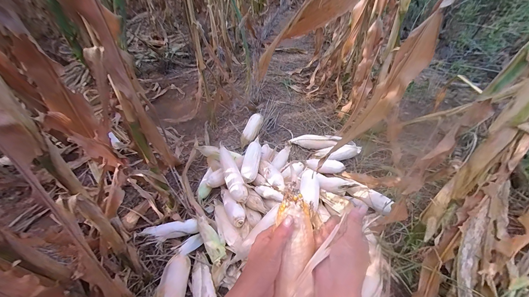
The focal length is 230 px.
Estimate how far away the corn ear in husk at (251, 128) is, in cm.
117.6
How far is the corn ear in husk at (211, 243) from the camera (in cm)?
74.8
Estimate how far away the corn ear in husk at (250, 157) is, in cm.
93.9
